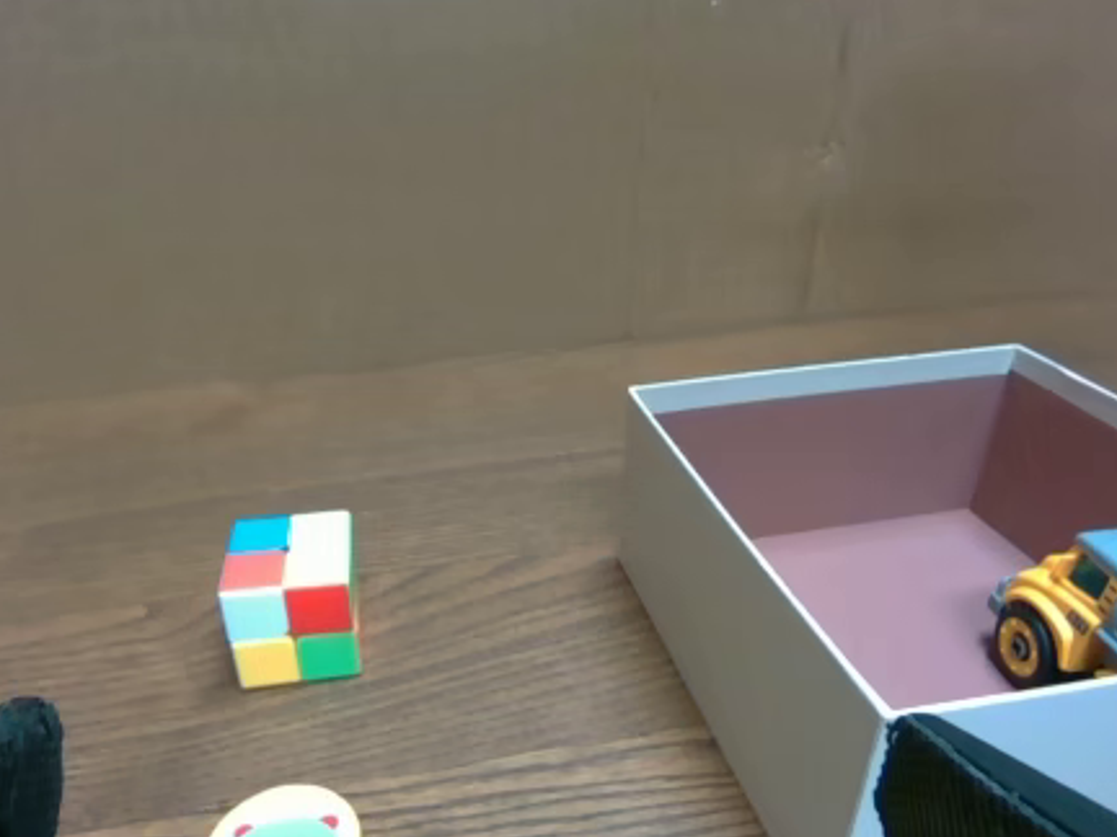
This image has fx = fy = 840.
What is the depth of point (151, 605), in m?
0.388
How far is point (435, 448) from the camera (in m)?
0.506
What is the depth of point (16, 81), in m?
0.489
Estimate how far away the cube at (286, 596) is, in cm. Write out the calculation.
Physical size ≈ 6.6 cm
Edge pixels: (282, 517), (292, 679)
Size in pixels = √((292 − 282)² + (679 − 517)²) = 162 px
Depth = focal length × physical size / size in pixels = 840 × 6.6 / 162 = 34.2 cm
